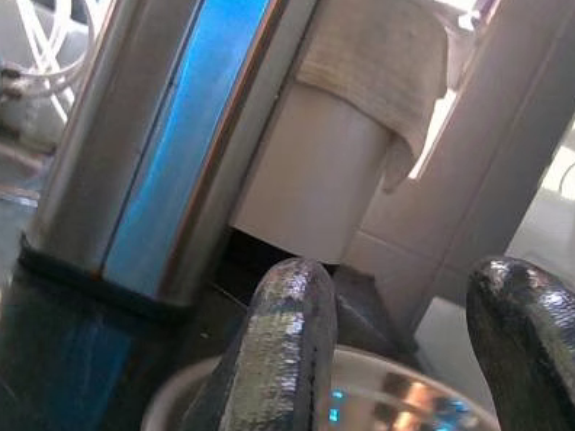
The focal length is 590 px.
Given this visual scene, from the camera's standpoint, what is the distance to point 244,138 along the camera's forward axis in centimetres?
34.9

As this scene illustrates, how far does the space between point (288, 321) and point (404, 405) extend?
219mm

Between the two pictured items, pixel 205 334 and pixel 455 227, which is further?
pixel 455 227

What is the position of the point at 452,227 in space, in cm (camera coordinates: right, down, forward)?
(19.8, 1.4, 68.2)

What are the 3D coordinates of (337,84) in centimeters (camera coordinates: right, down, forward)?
(4.2, -10.8, 48.3)

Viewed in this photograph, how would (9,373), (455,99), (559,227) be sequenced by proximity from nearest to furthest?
1. (9,373)
2. (559,227)
3. (455,99)

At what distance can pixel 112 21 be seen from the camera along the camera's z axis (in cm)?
33.6

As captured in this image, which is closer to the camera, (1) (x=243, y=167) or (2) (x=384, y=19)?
(1) (x=243, y=167)

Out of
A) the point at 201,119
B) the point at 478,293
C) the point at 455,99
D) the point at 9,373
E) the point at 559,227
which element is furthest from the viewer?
the point at 455,99

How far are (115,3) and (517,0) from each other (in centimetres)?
47.0

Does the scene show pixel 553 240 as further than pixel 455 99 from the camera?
No

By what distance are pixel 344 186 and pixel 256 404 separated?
45.6 centimetres

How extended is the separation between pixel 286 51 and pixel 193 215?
0.366 feet

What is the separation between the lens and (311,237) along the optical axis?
0.517m

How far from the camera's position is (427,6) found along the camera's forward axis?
486 millimetres

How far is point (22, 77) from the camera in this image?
482 mm

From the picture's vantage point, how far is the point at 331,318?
0.284 feet

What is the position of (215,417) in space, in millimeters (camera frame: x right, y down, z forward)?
(-8, 22, 62)

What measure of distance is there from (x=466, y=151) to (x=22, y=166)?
0.474 meters

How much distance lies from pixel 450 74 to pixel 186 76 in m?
0.316

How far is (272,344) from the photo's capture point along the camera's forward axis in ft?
0.227

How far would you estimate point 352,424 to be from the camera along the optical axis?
0.257 meters

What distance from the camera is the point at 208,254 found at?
0.366m
